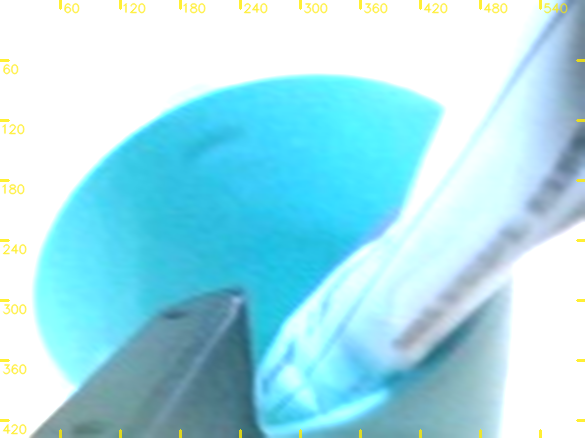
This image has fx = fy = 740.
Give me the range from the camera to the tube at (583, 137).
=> 2.2 inches
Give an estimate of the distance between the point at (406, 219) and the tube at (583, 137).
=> 1.0 inches
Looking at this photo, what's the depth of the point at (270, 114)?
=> 6.7 inches
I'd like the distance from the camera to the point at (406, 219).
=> 3.1 inches
